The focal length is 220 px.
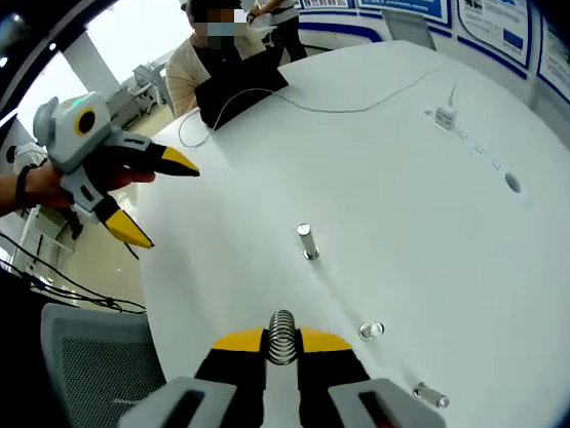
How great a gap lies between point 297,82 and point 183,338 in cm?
58.1

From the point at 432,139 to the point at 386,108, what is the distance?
0.114m

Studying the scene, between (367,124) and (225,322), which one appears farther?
(367,124)

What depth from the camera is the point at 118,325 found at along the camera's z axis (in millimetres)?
196

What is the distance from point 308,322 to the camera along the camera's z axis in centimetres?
19.5

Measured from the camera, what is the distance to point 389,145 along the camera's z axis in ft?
0.974

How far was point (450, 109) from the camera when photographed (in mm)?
261

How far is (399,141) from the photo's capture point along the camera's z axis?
29.8cm

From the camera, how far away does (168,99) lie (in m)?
0.796

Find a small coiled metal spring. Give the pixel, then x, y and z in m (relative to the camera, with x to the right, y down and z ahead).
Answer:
[280,335], at (-0.002, 0.064, 0.101)

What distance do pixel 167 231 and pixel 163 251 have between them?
37 mm

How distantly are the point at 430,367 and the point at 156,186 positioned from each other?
527mm

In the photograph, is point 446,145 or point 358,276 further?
point 446,145

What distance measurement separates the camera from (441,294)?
173 millimetres

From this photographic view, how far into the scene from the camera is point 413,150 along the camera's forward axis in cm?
28.2

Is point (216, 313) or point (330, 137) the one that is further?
point (330, 137)

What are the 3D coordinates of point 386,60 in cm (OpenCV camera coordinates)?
(31.9, -49.3, 49.9)

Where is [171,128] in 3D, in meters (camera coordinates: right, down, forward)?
(-0.330, -0.254, 0.535)
